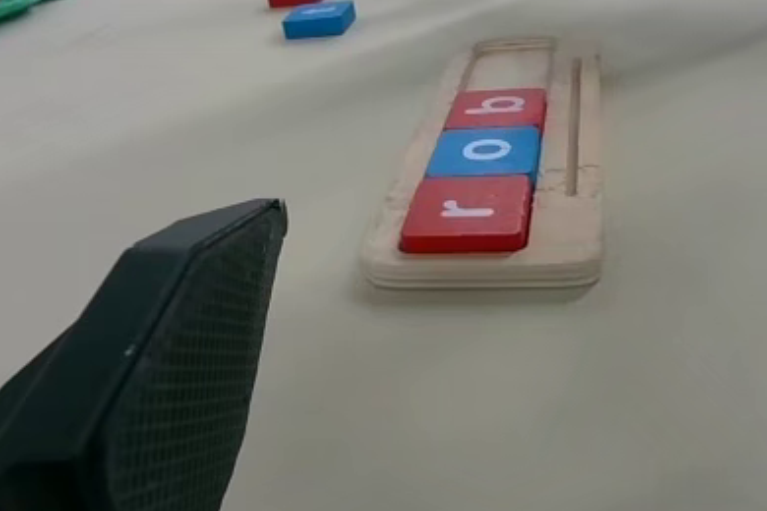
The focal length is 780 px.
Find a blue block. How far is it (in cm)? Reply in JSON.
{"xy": [482, 152], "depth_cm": 22.3}
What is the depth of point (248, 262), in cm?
8.8
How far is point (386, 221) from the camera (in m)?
0.203
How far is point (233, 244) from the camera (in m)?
0.082
